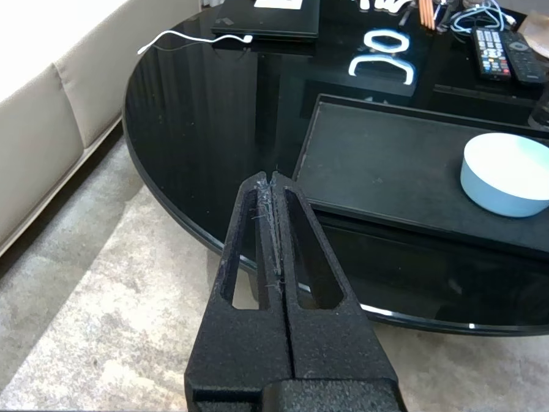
- camera range to the spot at 526,387 (cm): 82
- distance between the spot at 373,200 and the spot at 70,90 (cm): 78
- the spot at 70,90 observed depth (cm): 91
- depth of the spot at 45,130 (cm): 87
- which farther the spot at 77,270 vs the spot at 373,200: spot at 77,270
- distance from the spot at 139,299 to the spot at 77,270 (cm): 19
- Distance (the spot at 45,130, the spot at 113,305) (cm): 43
